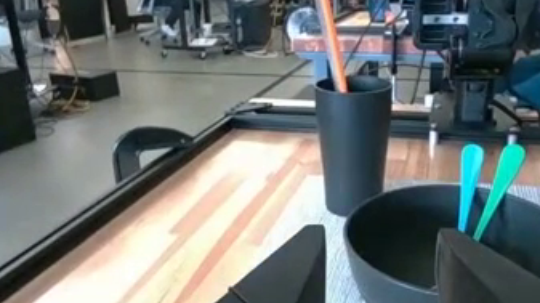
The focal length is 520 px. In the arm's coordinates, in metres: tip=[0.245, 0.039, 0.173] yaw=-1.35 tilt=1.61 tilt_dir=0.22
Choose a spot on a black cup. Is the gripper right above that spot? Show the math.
Black cup: at (351, 113)
Spot straight below the gripper: below the picture
Gap right in the picture ≈ -0.004 m
Gap up in the picture ≈ 0.380 m
Picture right, in the arm's axes = (cos(yaw), sin(yaw)) = (cos(-1.35), sin(-1.35)) = (0.219, -0.976)
Picture up, in the arm's axes = (-sin(yaw), cos(yaw)) = (0.976, 0.219)
Move = gap right · picture right + gap up · picture up = -0.004 · (0.219, -0.976) + 0.380 · (0.976, 0.219) = (0.370, 0.087) m
Target = tip + move = (0.245, 0.039) + (0.370, 0.087) = (0.615, 0.126) m
Length of the move = √(0.370² + 0.087²) = 0.380 m
Lined up (within 0.02 m)? 0.380 ≥ 0.02, so no
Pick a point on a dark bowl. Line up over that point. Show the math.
Dark bowl: at (394, 223)
Spot straight below the gripper: below the picture
Gap right in the picture ≈ 0.028 m
Gap up in the picture ≈ 0.277 m
Picture right, in the arm's axes = (cos(yaw), sin(yaw)) = (cos(-1.35), sin(-1.35)) = (0.219, -0.976)
Picture up, in the arm's axes = (-sin(yaw), cos(yaw)) = (0.976, 0.219)
Move = gap right · picture right + gap up · picture up = 0.028 · (0.219, -0.976) + 0.277 · (0.976, 0.219) = (0.276, 0.033) m
Target = tip + move = (0.245, 0.039) + (0.276, 0.033) = (0.521, 0.072) m
Length of the move = √(0.276² + 0.033²) = 0.278 m
Lined up to begin with (within 0.02 m)? 0.278 ≥ 0.02, so no
